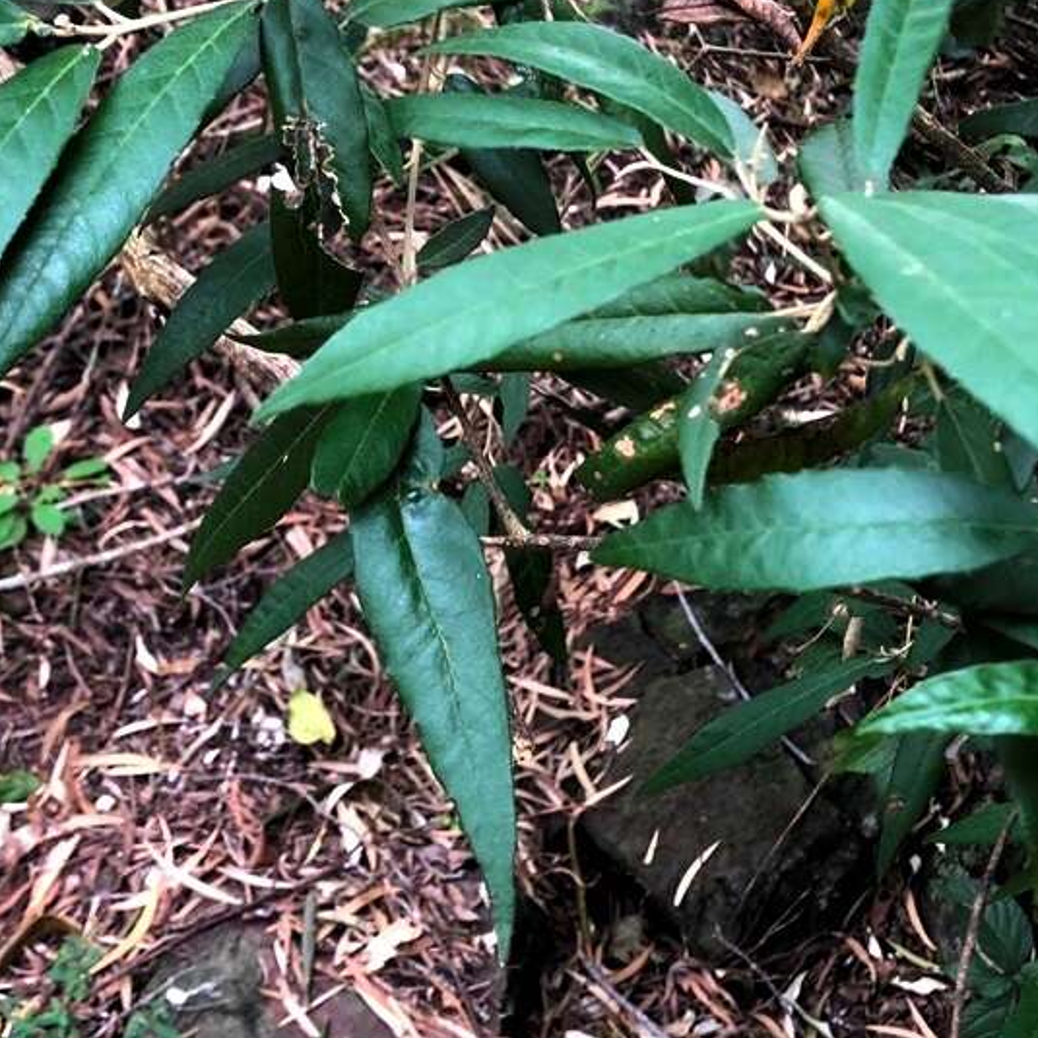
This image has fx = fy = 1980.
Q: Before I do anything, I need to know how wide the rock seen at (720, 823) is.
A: 136 millimeters
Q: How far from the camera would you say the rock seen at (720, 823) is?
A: 1057 millimeters
